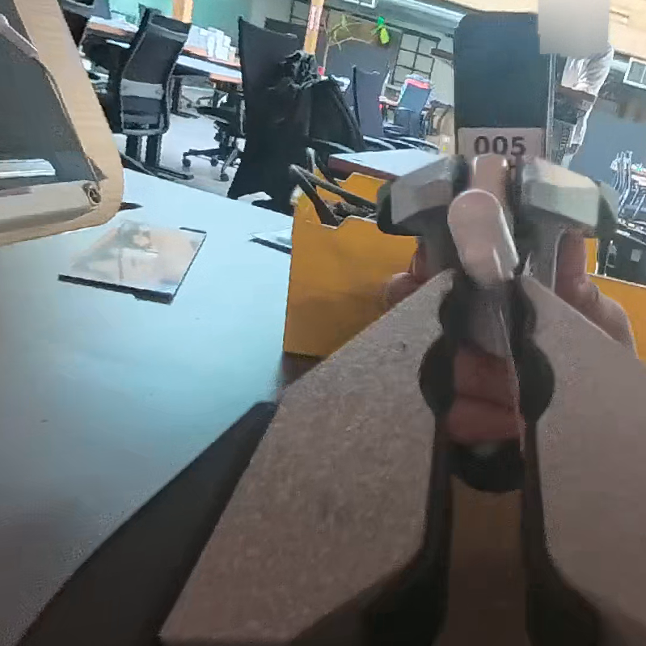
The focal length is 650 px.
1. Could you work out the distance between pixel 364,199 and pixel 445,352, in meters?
I'd say 0.476 m.
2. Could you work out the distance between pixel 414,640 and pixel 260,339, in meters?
I'd say 0.402 m.
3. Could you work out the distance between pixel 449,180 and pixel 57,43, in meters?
I'd say 0.330 m.
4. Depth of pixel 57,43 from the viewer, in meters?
Pixel 57,43 sits about 0.413 m away.
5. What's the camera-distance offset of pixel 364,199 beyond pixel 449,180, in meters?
Approximately 0.414 m.
